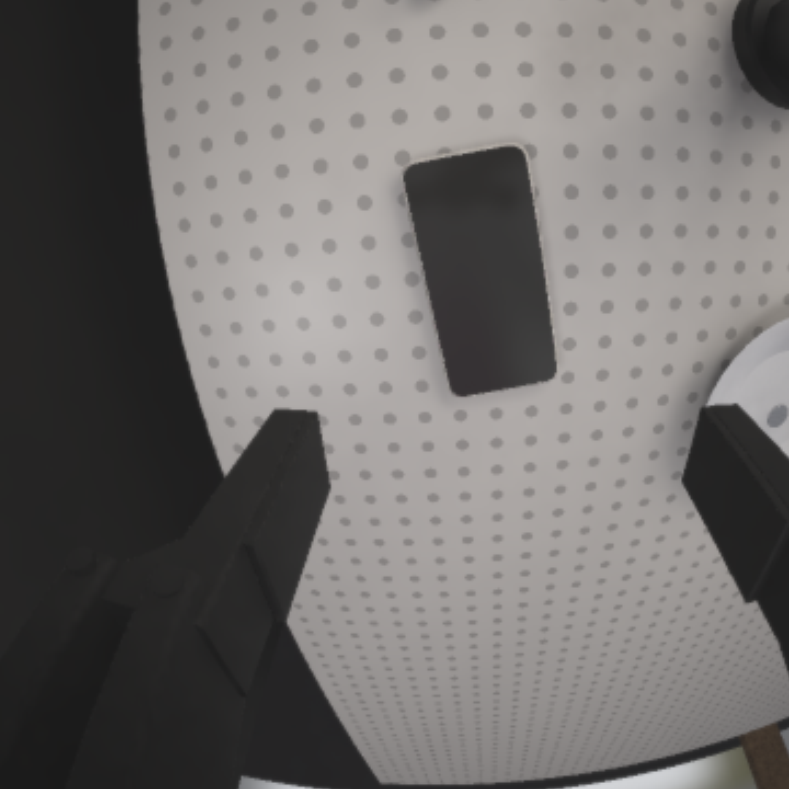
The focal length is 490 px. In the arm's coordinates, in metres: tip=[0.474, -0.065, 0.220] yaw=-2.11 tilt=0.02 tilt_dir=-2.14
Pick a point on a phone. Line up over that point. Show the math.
Phone: pixel (483, 268)
Spot straight below the gripper: (471, 242)
Gap right in the picture ≈ 0.007 m
Gap up in the picture ≈ -0.016 m
Picture right, in the arm's axes = (cos(yaw), sin(yaw)) = (cos(-2.11), sin(-2.11)) = (-0.513, -0.858)
Picture up, in the arm's axes = (-sin(yaw), cos(yaw)) = (0.858, -0.513)
Move = gap right × picture right + gap up × picture up = 0.007 × (-0.513, -0.858) + (-0.016) × (0.858, -0.513) = (-0.017, 0.002) m
Goal = tip + move = (0.474, -0.065) + (-0.017, 0.002) = (0.457, -0.063) m
Length of the move = √((-0.017)² + 0.002²) = 0.017 m
Lined up already (within 0.02 m)? 0.017 < 0.02, so yes
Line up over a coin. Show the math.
Coin: pixel (776, 415)
Spot straight below the gripper: (471, 242)
Gap right in the picture ≈ 0.250 m
Gap up in the picture ≈ -0.132 m
Picture right, in the arm's axes = (cos(yaw), sin(yaw)) = (cos(-2.11), sin(-2.11)) = (-0.513, -0.858)
Picture up, in the arm's axes = (-sin(yaw), cos(yaw)) = (0.858, -0.513)
Move = gap right × picture right + gap up × picture up = 0.250 × (-0.513, -0.858) + (-0.132) × (0.858, -0.513) = (-0.242, -0.147) m
Goal = tip + move = (0.474, -0.065) + (-0.242, -0.147) = (0.232, -0.212) m
Length of the move = √((-0.242)² + (-0.147)²) = 0.283 m
Lined up already (within 0.02 m)? 0.283 ≥ 0.02, so no
